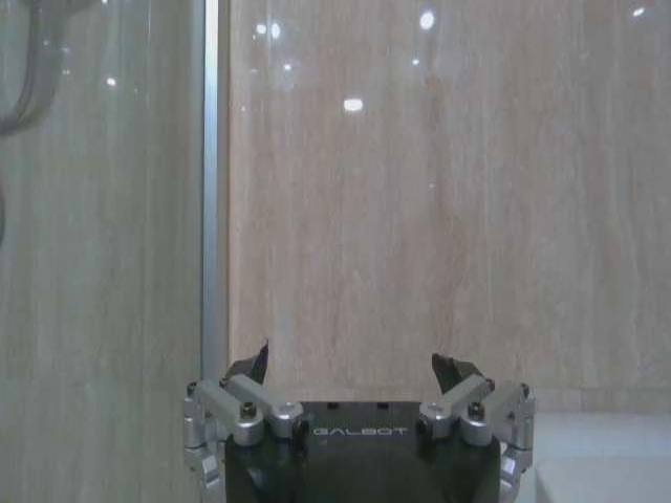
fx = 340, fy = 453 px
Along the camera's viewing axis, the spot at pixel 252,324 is 0.455 metres out.
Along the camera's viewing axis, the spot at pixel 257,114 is 0.488 metres out.
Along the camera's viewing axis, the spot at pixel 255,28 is 0.504 metres out.
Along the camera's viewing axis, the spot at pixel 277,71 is 0.493 metres out.
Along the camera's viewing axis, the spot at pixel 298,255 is 0.451 metres out.
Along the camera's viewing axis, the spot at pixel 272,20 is 0.505 metres out.
